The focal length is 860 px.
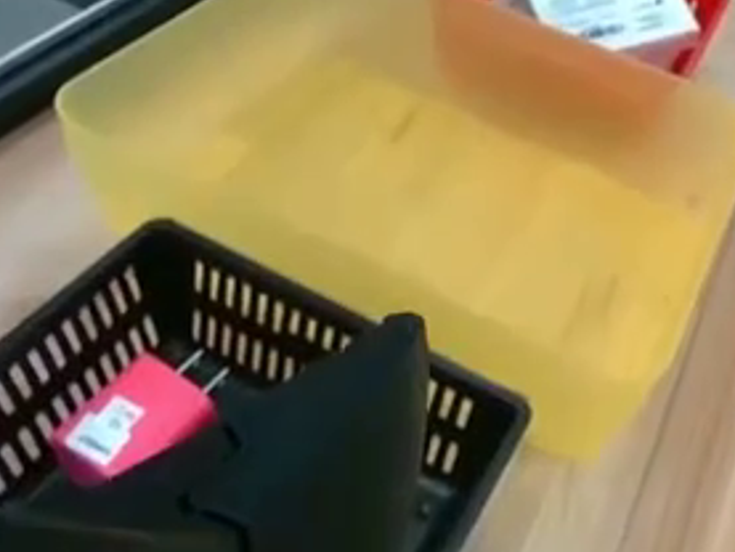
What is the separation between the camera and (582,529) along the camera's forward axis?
31.5 centimetres

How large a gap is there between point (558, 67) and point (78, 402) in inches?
10.31

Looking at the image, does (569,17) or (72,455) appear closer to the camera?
(72,455)

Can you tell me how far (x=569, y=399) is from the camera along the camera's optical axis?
0.299 meters

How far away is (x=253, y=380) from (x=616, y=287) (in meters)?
0.166

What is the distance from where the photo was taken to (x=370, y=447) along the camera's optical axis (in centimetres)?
8.7

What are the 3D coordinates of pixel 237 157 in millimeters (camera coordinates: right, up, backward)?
(-60, 57, -433)

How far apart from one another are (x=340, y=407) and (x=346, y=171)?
357 millimetres

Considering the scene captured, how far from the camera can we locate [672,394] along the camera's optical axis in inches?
13.92

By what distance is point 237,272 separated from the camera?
0.322 metres

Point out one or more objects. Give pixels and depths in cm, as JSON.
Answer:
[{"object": "tiny pink-red block", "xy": [131, 425], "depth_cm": 30.1}, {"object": "yellow tray", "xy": [425, 200], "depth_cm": 42.4}]

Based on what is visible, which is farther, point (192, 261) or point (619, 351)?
point (619, 351)

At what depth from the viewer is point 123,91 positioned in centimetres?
38.4

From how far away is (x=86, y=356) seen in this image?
0.323 m

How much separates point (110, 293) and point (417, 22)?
0.222 m

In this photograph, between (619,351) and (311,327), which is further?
(619,351)

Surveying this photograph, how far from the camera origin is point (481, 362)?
306 millimetres

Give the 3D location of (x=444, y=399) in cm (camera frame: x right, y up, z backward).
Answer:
(2.8, -4.2, -30.3)
